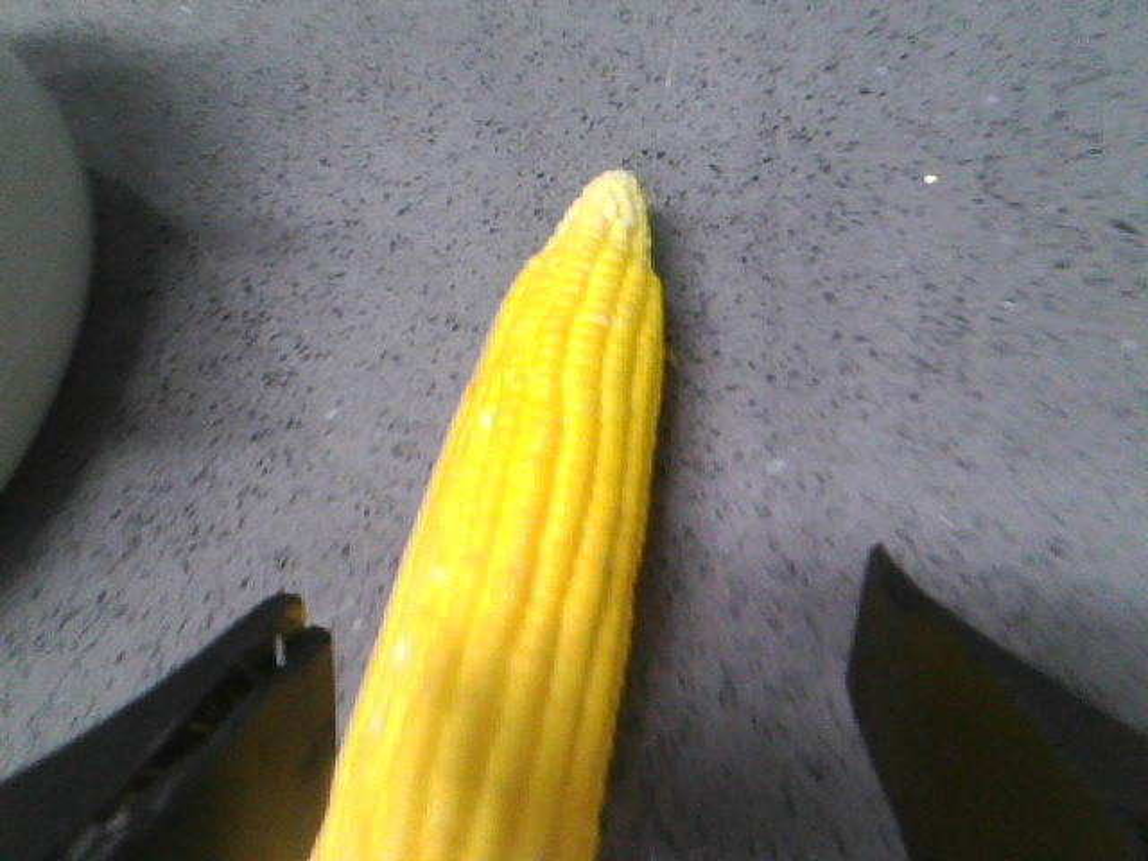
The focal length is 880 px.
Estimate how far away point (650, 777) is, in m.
0.189
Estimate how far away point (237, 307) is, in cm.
26.9
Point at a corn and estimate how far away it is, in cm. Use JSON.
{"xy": [479, 734], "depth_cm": 15.6}
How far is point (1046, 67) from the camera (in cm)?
25.5
